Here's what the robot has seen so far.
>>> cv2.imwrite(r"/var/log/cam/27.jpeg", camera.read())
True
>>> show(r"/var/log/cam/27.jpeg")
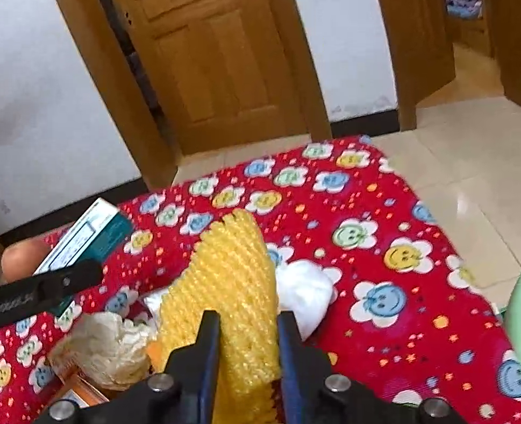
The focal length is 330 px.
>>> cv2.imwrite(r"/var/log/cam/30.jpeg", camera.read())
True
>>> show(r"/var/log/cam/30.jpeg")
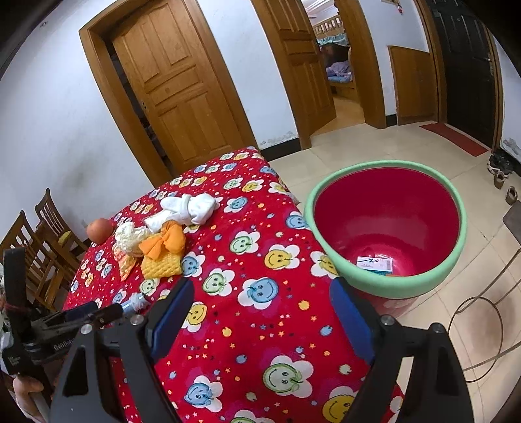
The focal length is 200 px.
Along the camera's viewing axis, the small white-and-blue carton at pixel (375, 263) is 40 cm out.
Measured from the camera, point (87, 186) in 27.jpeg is 169 cm away.
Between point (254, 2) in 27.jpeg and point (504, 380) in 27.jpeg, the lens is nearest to point (504, 380) in 27.jpeg.
